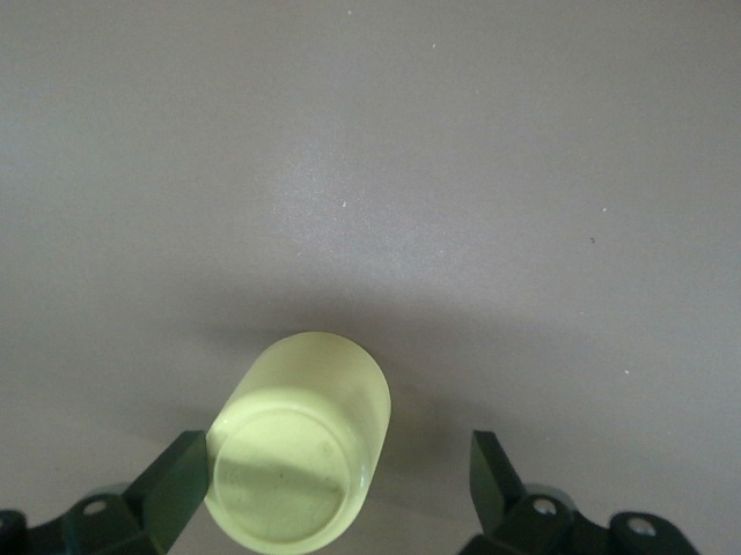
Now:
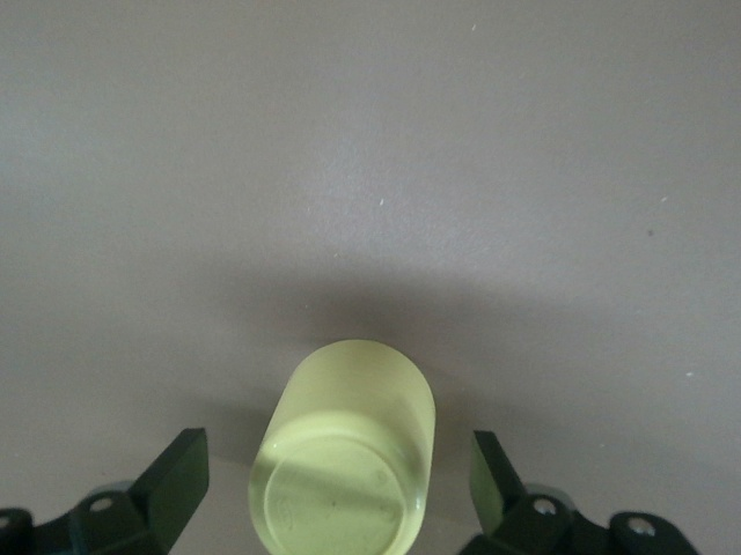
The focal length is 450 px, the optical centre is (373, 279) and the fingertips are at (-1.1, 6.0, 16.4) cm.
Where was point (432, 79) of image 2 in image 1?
[394, 90]
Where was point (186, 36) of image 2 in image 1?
[159, 39]
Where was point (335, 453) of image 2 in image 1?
[286, 425]
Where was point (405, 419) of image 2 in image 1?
[357, 400]
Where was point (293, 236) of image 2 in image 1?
[258, 234]
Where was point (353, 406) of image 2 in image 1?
[306, 384]
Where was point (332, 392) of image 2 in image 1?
[288, 372]
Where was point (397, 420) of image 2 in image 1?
[347, 399]
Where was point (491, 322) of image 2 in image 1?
[445, 320]
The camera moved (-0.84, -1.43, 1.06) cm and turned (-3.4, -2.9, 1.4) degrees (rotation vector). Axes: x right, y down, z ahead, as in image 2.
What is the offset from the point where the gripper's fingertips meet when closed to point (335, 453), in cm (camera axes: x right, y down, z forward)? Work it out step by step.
In image 1: (286, 425)
Lens distortion: small
With the camera's turn undone = (286, 425) rotated by (3.4, 2.9, -1.4) degrees = (314, 397)
Disparity in y = 397 - 453 = -56 px
Pixels from centre = 397 - 279 = 118 px
Depth = (focal length · move down - pixels from centre · move ahead) / disparity = (450 · (-1.43) - 118 · 1.06) / (-56) = (-643.5 - 125.08) / (-56) = -768.58 / (-56) = 13.7 cm
Right of the camera = (x - centre x) · depth / focal length = (335 - 373) · 13.7 / 450 = -1.2 cm
Down from the camera = (y - centre y) · depth / focal length = (453 - 279) · 13.7 / 450 = 5.3 cm
From the fingertips = (right, down, depth) - fingertips = (-1.2, 5.3, 13.7) - (-1.1, 6.0, 16.4) = (-0.1, -0.7, -2.7) cm
Is that point where the fingertips would close? maybe
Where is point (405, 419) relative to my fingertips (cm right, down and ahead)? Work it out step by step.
In image 1: (357, 400)
Lens distortion: small
With the camera's turn undone = (357, 400) rotated by (3.4, 2.9, -1.4) degrees = (382, 372)
Disparity in y = 372 - 419 = -47 px
Pixels from centre = 372 - 279 = 93 px
Depth = (focal length · move down - pixels from centre · move ahead) / disparity = (450 · (-1.43) - 93 · 1.06) / (-47) = (-643.5 - 98.58) / (-47) = -742.08 / (-47) = 15.8 cm
Right of the camera = (x - centre x) · depth / focal length = (405 - 373) · 15.8 / 450 = 1.1 cm
Down from the camera = (y - centre y) · depth / focal length = (419 - 279) · 15.8 / 450 = 4.9 cm
From the fingertips = (right, down, depth) - fingertips = (1.1, 4.9, 15.8) - (-1.1, 6.0, 16.4) = (2.2, -1.1, -0.6) cm
Is that point where the fingertips would close? maybe
